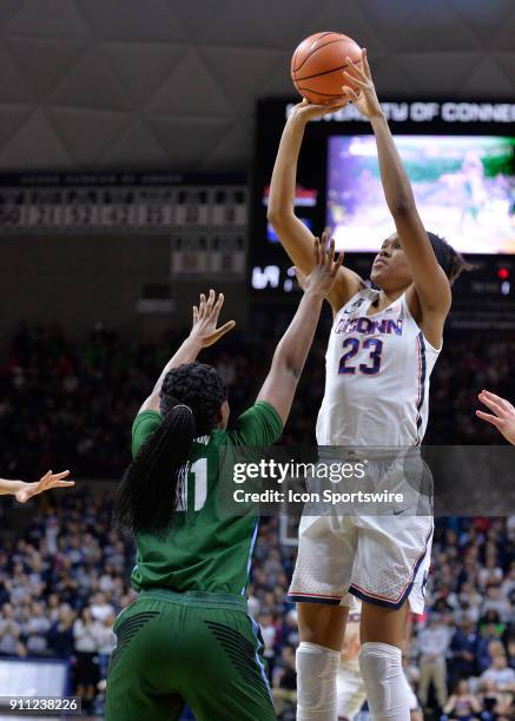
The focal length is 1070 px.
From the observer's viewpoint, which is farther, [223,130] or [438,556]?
[223,130]

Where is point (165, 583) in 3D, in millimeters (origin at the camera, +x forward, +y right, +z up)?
(3391, -291, -706)

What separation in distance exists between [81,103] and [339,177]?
5645 mm

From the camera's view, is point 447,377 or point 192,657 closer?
point 192,657

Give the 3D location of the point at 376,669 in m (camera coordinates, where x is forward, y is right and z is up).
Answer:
(3.99, 0.44, -1.15)

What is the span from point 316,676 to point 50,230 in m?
14.6

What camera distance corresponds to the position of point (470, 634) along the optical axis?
34.1 feet

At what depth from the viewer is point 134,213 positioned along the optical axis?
17.5 m

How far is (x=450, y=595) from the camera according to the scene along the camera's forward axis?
11141 millimetres

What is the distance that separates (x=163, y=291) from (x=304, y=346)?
1498cm

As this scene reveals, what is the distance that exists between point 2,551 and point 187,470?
10.5m

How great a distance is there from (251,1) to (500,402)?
1331 cm

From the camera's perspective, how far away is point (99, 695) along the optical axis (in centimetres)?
1023

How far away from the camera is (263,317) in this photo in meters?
18.1

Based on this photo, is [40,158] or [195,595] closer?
[195,595]

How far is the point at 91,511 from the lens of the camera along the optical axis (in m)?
14.5

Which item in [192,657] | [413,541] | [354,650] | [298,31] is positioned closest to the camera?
[192,657]

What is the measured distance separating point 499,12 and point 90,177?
6.82 m

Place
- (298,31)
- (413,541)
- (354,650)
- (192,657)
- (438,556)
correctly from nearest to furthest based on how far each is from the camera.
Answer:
(192,657)
(413,541)
(354,650)
(438,556)
(298,31)

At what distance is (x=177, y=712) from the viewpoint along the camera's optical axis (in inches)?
133

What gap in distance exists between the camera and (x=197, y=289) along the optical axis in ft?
59.9

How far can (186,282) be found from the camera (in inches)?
724

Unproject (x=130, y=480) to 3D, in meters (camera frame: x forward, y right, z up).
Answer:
(3.49, -0.41, -0.39)
